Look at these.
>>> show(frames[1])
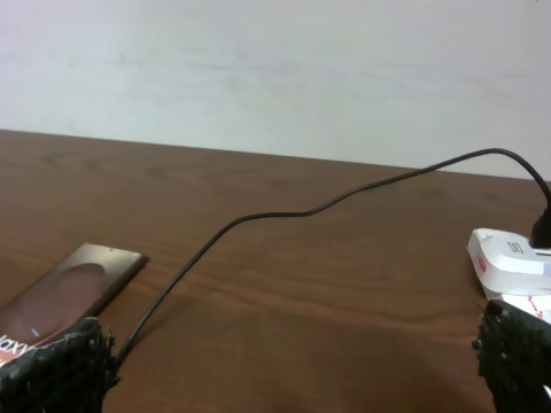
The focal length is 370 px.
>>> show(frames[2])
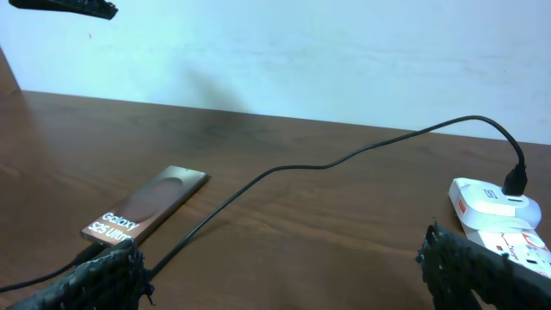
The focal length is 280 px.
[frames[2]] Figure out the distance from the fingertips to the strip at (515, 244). 310 mm
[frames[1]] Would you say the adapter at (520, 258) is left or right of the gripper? right
